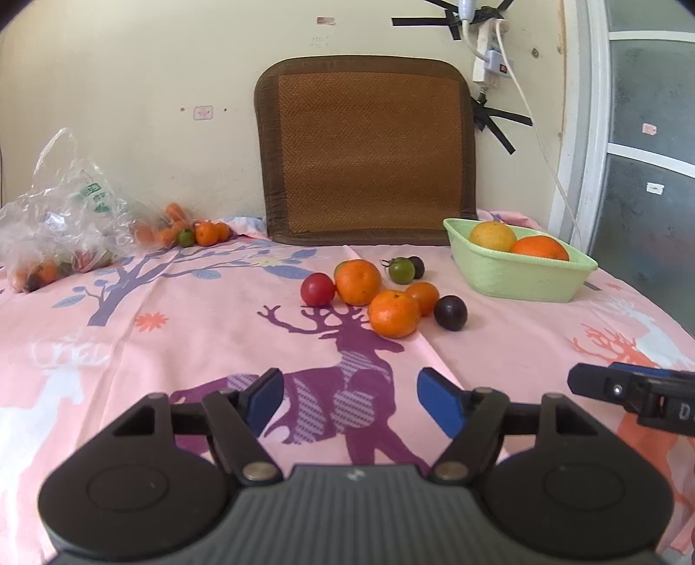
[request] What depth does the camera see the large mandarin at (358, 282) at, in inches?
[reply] Estimated at 10.9 in.
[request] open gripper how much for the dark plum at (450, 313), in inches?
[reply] Probably around 1.2 in.
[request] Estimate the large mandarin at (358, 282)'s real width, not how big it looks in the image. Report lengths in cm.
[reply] Maybe 4.2 cm.
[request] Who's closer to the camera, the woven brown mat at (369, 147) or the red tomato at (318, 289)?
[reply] The red tomato, by the look of it.
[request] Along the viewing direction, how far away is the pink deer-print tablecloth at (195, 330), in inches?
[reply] Somewhere near 9.3 in.
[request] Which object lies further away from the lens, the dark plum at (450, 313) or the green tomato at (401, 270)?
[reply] It would be the green tomato.
